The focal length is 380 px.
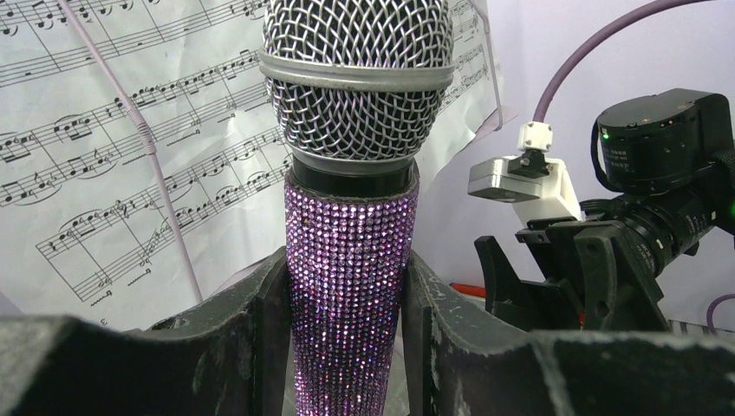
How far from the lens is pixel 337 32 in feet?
0.253

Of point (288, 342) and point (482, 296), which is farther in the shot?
point (482, 296)

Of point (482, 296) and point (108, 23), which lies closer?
point (108, 23)

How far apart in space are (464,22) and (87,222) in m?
0.322

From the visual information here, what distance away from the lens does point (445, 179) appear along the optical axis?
0.784 metres

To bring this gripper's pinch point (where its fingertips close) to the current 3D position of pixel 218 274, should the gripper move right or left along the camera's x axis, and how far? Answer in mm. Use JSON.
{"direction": "left", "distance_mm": 72}

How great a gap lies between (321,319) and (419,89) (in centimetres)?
7.3

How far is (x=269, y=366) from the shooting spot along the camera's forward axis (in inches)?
4.10

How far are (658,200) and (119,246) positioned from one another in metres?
0.340

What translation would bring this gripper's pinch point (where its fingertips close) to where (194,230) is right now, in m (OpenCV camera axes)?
(-0.083, -0.007, 0.044)

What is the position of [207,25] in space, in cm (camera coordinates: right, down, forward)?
(-8.1, -9.4, 18.8)

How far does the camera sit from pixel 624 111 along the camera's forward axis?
269 millimetres

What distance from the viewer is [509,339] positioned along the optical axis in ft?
0.219

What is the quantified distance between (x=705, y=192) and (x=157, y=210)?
1.186 feet

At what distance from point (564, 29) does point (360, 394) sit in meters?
0.639

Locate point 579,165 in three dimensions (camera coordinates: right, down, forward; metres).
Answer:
(0.367, -0.078, 0.641)

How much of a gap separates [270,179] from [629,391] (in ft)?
0.648

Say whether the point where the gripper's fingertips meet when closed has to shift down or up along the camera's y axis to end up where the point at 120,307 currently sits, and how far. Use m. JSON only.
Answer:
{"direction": "down", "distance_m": 0.026}

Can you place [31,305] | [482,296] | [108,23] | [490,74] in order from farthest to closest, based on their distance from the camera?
[482,296] → [490,74] → [108,23] → [31,305]

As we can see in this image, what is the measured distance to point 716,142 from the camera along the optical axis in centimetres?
25.0

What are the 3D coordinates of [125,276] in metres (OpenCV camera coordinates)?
(-0.109, 0.030, 0.168)

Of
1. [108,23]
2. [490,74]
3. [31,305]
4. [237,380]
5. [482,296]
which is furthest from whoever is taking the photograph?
[482,296]

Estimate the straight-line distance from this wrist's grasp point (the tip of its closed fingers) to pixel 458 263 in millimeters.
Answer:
755

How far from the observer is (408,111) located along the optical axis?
0.086 metres

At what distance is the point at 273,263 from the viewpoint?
12.1cm

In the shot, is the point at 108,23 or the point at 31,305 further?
the point at 108,23

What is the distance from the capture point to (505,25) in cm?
61.0
